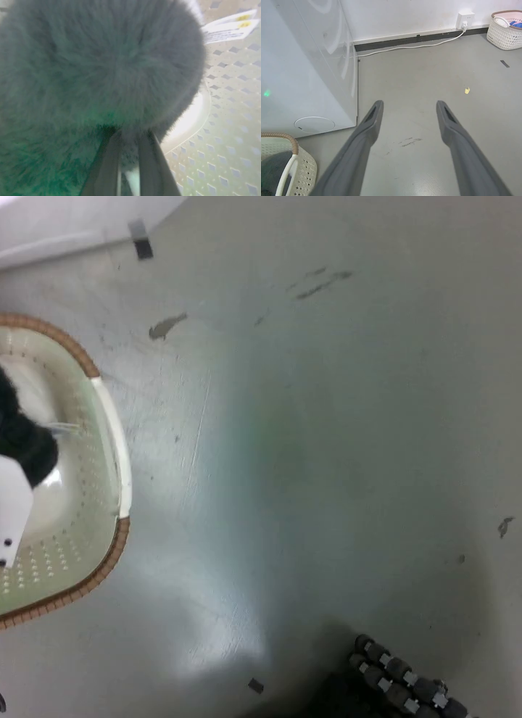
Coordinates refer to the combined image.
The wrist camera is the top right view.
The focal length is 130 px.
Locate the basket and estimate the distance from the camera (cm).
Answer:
(301, 166), 34.9 cm

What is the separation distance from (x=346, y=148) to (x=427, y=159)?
43.3 centimetres

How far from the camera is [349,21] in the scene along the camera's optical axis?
0.737 metres

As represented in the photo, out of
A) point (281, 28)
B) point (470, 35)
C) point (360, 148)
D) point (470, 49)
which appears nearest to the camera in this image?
point (360, 148)

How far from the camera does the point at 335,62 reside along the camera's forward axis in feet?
1.335

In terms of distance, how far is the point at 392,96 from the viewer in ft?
2.031

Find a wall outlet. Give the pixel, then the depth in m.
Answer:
[464, 17], 0.752 m

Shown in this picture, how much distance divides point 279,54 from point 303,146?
0.380 m

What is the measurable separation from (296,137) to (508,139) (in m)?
0.768

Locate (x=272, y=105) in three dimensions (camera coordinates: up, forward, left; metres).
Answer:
(-0.018, 0.353, 0.296)

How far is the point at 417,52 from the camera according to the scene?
799 mm

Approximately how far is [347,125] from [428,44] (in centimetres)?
68.5

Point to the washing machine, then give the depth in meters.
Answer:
(287,68), 0.279 meters

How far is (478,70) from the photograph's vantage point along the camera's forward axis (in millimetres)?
663

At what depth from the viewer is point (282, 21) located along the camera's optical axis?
0.214m

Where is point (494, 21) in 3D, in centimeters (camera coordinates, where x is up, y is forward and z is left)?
(46.1, 71.4, -61.3)

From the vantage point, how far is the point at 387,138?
50.2 cm

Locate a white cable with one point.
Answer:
[406, 47]

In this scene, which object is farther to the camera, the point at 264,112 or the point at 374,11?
the point at 374,11

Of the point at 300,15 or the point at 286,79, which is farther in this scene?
the point at 286,79

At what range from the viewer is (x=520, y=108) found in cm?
49.9
